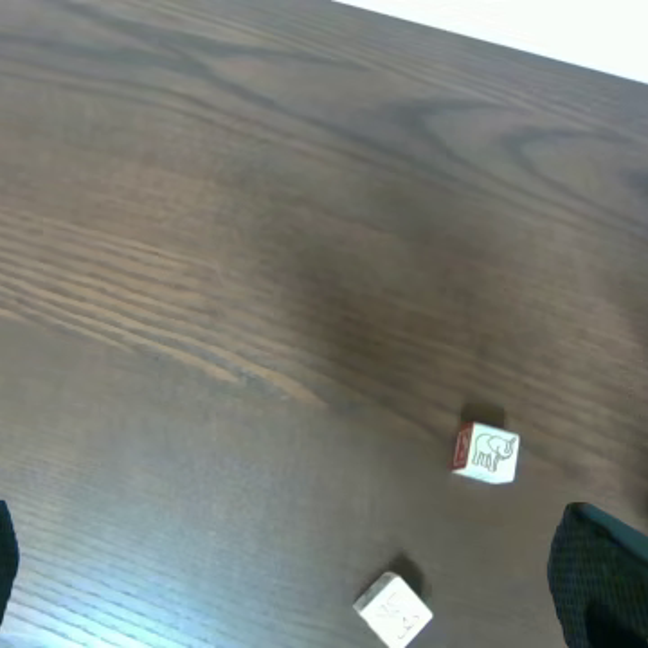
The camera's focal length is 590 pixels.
What lateral offset do the fingertips have to make up to be aligned with the block at <486, 447>?
Answer: Roughly 13.1 cm right for the block at <486, 447>.
Along the gripper's axis, how far is the block at <486, 447> ahead of the jaws?
Answer: About 22.3 cm.
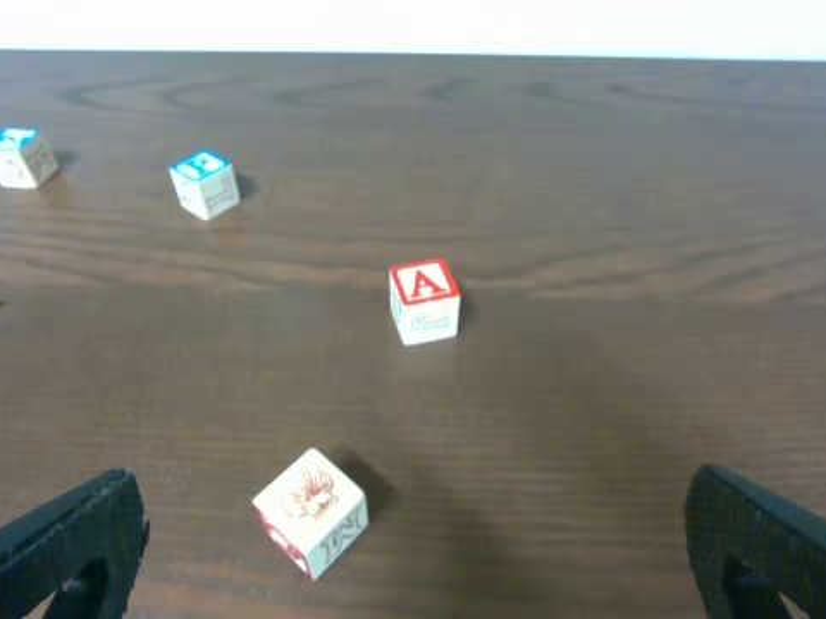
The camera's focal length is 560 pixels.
What lateral offset do the fingertips have to make up to be aligned with the block at <310, 506>?
Answer: Roughly 3.5 cm left for the block at <310, 506>.
Along the gripper's axis, how far is the cube at <16, 152> ahead of the jaws?
Answer: About 31.4 cm.
